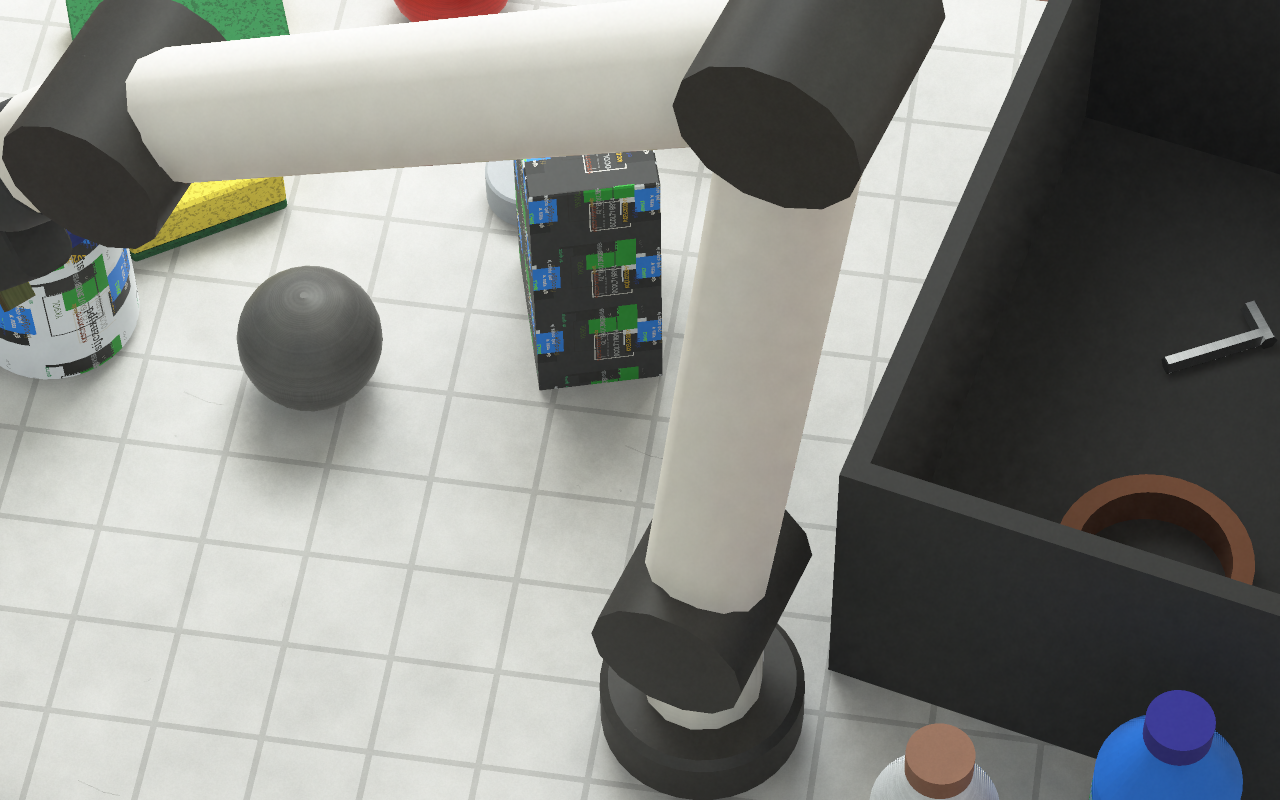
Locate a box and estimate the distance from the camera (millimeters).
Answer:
[591,266], 1835 millimeters

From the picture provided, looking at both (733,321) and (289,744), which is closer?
(733,321)

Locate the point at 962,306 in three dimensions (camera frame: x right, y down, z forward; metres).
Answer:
(0.154, -0.045, 1.802)

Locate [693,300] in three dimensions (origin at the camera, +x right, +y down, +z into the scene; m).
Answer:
(0.021, -0.040, 1.507)

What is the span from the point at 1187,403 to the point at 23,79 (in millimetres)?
649

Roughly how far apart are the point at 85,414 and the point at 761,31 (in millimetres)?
670

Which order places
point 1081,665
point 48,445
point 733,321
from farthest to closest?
point 48,445, point 1081,665, point 733,321

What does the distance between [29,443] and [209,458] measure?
0.092 metres

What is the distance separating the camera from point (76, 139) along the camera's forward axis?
153.6 cm

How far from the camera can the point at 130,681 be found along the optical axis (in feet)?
5.975

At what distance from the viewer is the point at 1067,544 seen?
1658 mm

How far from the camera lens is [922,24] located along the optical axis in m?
1.372

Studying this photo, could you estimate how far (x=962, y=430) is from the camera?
6.219ft

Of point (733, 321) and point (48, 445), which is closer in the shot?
point (733, 321)

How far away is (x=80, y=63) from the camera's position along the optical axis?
1561mm

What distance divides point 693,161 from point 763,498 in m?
0.438

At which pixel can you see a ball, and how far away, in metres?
(309, 338), 1.855 metres

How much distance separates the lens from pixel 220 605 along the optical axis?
1845 millimetres

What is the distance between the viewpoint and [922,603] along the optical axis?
174.0 centimetres
